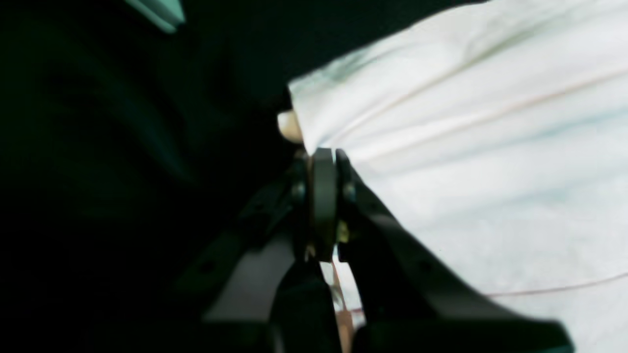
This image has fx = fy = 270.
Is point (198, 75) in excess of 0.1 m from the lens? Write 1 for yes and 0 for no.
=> 1
